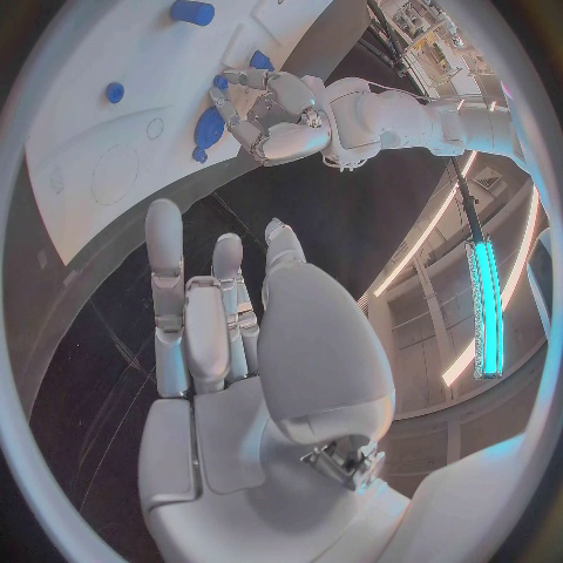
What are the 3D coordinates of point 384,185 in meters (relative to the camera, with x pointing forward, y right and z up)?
(0.742, 0.634, 0.445)

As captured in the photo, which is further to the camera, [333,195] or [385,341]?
[385,341]

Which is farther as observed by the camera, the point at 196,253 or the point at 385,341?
the point at 385,341

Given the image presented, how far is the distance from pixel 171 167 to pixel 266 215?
0.81m

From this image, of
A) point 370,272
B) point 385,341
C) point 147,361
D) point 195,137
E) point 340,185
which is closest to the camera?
point 195,137

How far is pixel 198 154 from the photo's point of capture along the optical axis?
219 millimetres

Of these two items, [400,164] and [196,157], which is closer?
[196,157]

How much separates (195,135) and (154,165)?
0.246 ft

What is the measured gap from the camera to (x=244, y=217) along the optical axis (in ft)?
3.32

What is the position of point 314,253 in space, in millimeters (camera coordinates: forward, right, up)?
(1045, 262, 144)

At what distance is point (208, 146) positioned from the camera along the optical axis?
215mm

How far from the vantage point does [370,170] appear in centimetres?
72.6

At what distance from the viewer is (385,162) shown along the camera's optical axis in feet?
2.24

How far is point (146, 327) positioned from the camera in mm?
581

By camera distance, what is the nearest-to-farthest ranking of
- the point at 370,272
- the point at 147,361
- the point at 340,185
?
1. the point at 147,361
2. the point at 340,185
3. the point at 370,272

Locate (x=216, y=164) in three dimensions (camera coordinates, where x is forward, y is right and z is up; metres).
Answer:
(0.350, -0.152, 0.238)

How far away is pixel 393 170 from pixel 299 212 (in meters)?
0.62

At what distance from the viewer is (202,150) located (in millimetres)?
221

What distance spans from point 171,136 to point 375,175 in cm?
97.4

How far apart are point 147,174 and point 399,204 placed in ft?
3.77

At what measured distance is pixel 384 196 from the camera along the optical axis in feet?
2.53

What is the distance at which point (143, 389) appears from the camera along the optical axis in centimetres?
50.1

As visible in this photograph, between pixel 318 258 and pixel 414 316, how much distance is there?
7.669 feet
